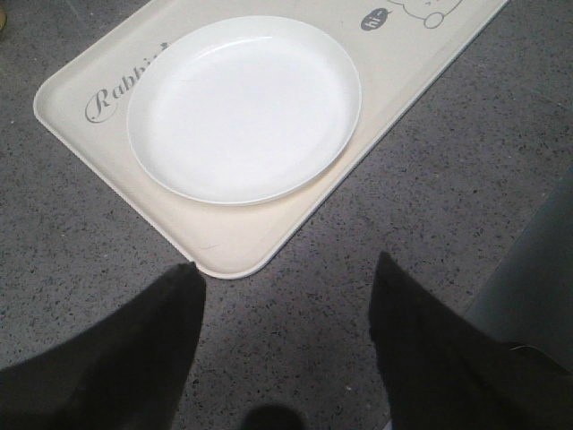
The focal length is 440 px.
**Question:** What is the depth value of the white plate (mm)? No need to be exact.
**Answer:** Approx. 362mm.

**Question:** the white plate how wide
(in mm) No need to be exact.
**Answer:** Approx. 184mm.

